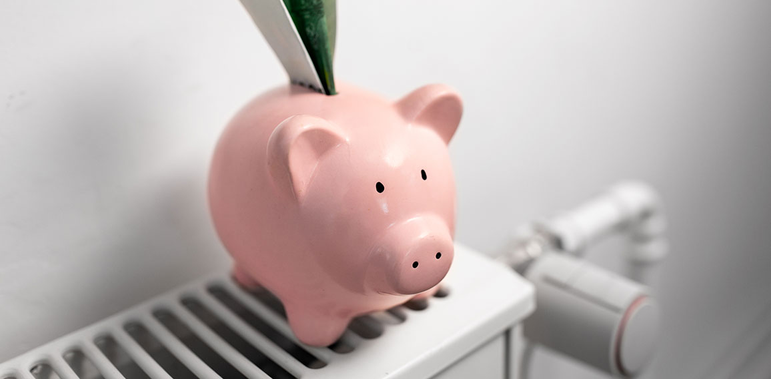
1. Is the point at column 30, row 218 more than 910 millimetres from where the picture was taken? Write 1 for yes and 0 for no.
0
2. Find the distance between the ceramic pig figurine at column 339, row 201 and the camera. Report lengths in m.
Roughly 0.443 metres
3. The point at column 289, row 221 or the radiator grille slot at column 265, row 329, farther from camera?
The radiator grille slot at column 265, row 329
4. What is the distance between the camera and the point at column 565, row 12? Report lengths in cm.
Roughly 76.3 centimetres
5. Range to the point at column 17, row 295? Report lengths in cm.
Roughly 52.0 centimetres
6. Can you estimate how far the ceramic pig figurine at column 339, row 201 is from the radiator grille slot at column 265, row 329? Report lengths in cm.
Roughly 14.8 centimetres
